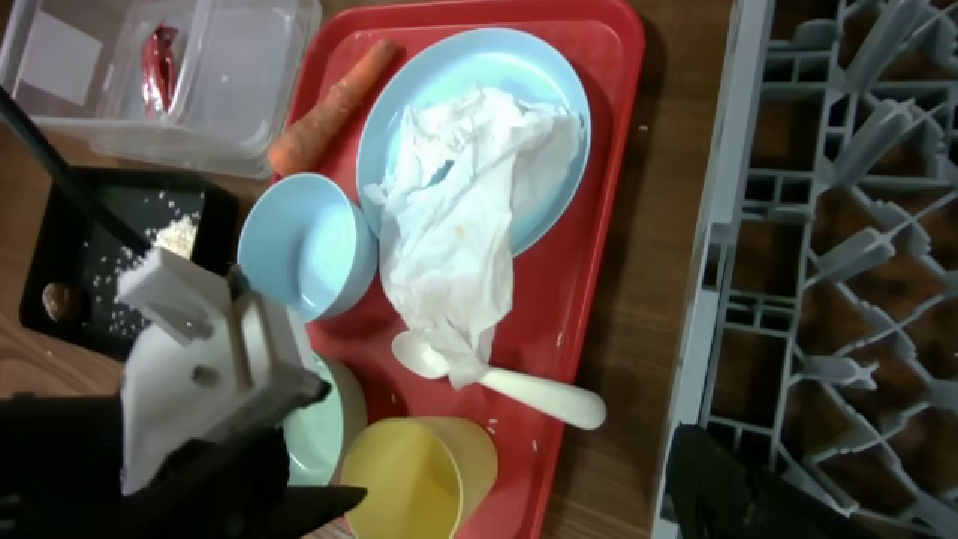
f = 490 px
(1) In the approach direction, what's the distance between the fingertips and the cup at <421, 458>? Report lengths in millimetres.
Solution: 171 mm.
(2) Compared with the jaws, is the cup at <421, 458> on the left or the right?
Solution: Left.
